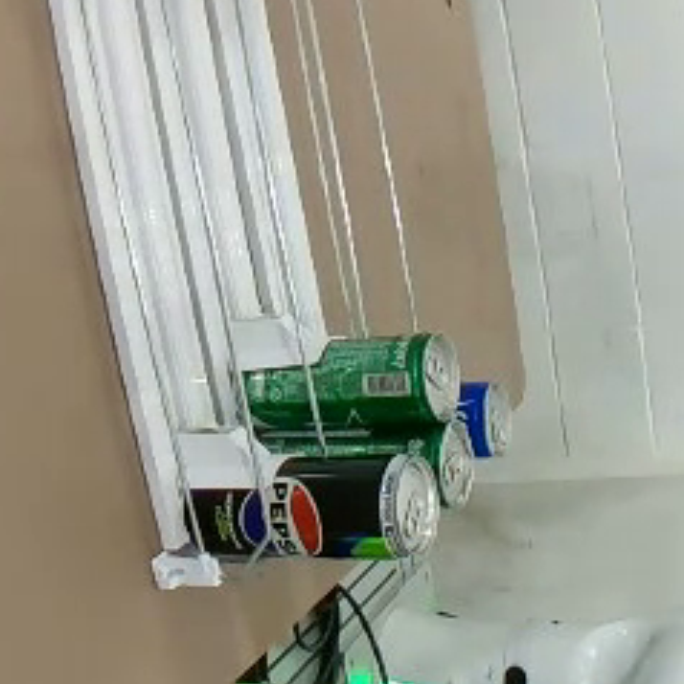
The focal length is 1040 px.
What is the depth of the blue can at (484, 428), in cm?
67.9
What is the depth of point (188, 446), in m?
0.569
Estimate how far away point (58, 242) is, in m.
0.512
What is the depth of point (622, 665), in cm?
100.5
